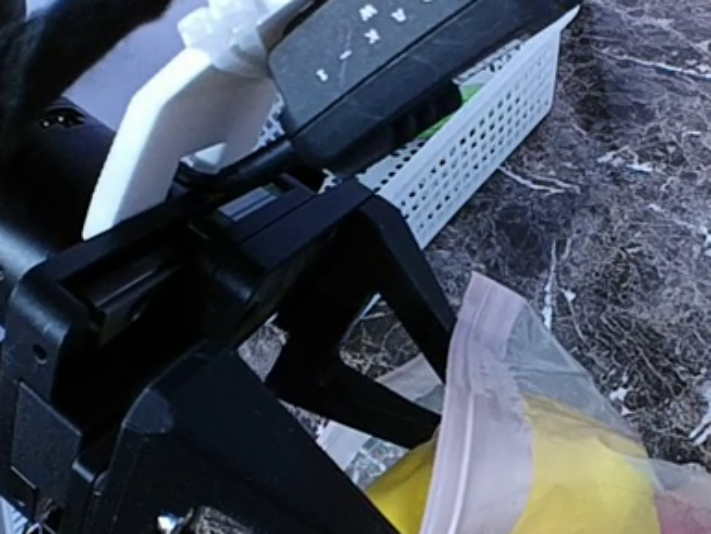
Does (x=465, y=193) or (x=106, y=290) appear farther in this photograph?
(x=465, y=193)

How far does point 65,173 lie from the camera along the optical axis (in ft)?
0.41

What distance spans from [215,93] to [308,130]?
2.0 cm

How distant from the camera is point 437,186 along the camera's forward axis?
1.414 feet

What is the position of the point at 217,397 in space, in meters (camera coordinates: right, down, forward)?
(-0.021, 0.019, 0.093)

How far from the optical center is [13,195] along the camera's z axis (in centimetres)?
12.3

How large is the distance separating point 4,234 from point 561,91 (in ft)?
1.61

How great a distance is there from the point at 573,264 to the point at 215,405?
1.187 feet

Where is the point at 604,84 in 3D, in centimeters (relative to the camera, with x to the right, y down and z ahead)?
(21.2, -16.0, 50.3)

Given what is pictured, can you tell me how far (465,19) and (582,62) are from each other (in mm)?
509

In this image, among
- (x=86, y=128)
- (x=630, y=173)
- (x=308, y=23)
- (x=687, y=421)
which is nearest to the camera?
(x=308, y=23)

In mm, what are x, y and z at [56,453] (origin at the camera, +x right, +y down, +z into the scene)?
(-53, 32, 100)

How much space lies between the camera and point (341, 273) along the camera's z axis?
16.3 centimetres

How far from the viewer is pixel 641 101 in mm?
475

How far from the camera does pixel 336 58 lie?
93 mm

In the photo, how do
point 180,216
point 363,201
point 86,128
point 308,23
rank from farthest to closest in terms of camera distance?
point 363,201 > point 86,128 > point 180,216 > point 308,23

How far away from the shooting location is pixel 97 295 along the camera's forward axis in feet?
0.33

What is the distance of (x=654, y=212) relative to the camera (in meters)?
0.41

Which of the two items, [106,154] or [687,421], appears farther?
[687,421]

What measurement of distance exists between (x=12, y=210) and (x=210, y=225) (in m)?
0.04

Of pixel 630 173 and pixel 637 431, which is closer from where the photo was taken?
pixel 637 431

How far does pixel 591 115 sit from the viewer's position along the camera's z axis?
0.49m

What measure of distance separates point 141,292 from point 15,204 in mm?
41
